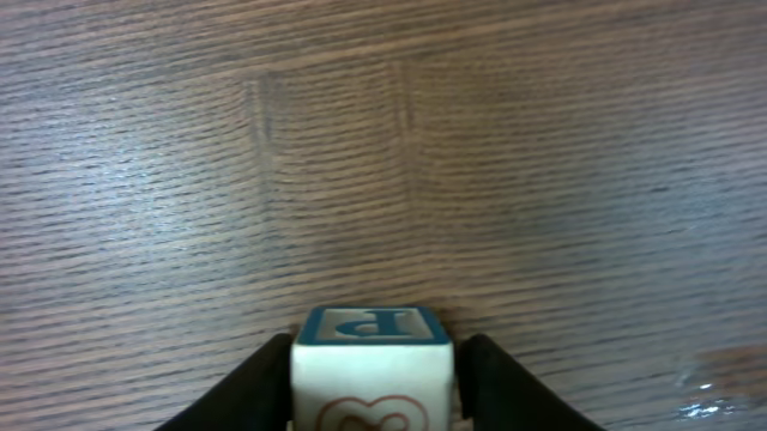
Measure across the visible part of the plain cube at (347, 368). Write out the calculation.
True size ≈ 3.0 cm
Edge pixels: (291, 368), (453, 368)
Apparent size = 453 − 291 = 162 px
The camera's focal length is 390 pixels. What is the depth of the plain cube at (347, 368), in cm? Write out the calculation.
Depth = focal length × true size / apparent size = 390 × 3.0 / 162 = 7.2 cm
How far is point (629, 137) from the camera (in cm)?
10.3
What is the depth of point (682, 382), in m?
0.11
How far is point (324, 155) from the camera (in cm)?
10.0
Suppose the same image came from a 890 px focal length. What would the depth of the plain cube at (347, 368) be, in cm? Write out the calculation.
Depth = focal length × true size / apparent size = 890 × 3.0 / 162 = 16.5 cm
